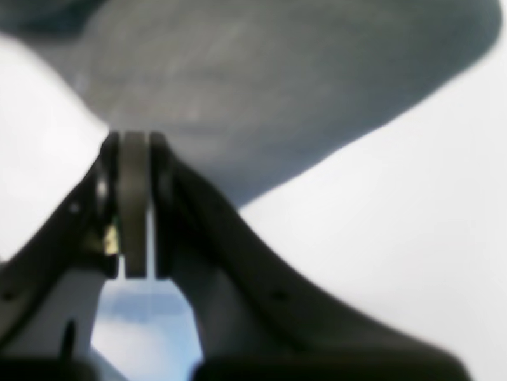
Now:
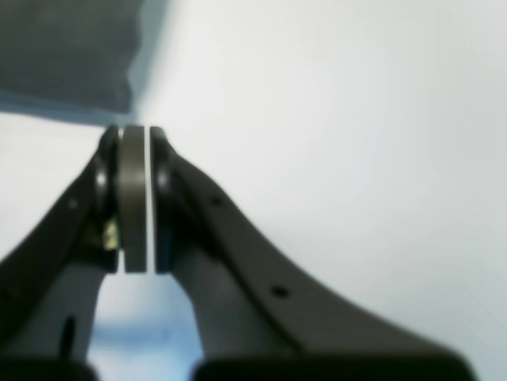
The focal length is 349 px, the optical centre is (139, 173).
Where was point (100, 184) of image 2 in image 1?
on the gripper
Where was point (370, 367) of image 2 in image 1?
on the gripper
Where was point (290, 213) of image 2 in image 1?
[482, 336]
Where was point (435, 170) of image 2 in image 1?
out of view
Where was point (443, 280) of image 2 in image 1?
out of view
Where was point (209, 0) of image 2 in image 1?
[482, 118]
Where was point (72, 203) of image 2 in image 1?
on the gripper
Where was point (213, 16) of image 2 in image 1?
[480, 135]
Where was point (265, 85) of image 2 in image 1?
out of view
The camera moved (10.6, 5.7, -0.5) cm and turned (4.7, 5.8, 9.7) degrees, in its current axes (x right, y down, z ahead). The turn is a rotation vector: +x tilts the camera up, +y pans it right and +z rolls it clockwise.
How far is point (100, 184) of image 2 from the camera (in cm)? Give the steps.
Same point in image 1: it moves with the camera, so can't triangulate
Depth by eye ~ 9.1 cm
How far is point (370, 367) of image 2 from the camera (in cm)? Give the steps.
Same point in image 1: it moves with the camera, so can't triangulate
Depth by eye ~ 3.8 cm
